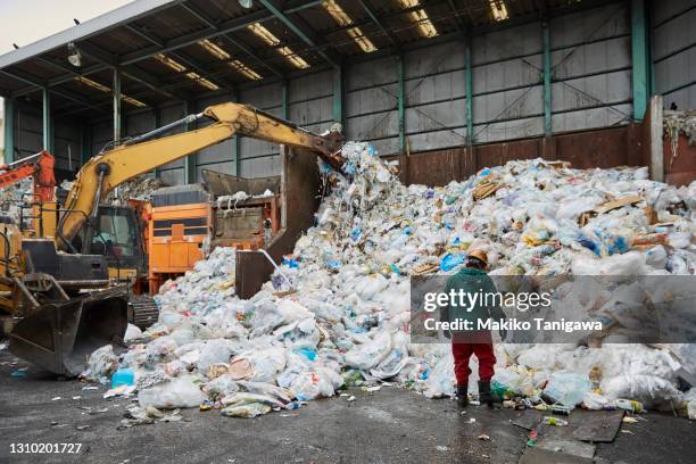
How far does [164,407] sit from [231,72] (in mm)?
14275

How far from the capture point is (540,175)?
791 centimetres

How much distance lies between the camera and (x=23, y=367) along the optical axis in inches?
191

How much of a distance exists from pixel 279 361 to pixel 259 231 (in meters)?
5.36

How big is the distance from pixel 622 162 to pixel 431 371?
8.24 m

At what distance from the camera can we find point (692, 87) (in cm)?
986

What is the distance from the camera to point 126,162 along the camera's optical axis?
6.34 m

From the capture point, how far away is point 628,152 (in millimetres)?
9945

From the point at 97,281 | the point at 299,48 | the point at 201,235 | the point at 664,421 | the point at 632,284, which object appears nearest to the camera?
the point at 664,421

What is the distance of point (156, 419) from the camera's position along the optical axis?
10.9 feet

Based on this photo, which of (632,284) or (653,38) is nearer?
(632,284)

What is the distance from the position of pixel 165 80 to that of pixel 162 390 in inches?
611

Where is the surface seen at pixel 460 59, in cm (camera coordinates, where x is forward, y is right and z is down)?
(1297, 313, -482)

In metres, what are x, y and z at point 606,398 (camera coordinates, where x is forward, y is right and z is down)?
(3.38, 1.88, 1.21)

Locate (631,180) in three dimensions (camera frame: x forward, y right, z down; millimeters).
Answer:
(7906, 4834, -882)

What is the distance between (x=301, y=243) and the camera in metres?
8.59

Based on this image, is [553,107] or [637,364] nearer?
[637,364]

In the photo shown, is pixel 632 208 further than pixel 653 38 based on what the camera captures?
No

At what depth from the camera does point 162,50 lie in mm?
13961

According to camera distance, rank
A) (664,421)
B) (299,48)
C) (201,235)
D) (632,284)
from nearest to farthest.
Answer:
1. (664,421)
2. (632,284)
3. (201,235)
4. (299,48)

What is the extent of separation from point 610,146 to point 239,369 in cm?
958

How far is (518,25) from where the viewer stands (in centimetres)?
1220

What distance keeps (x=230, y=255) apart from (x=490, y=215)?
5.05 meters
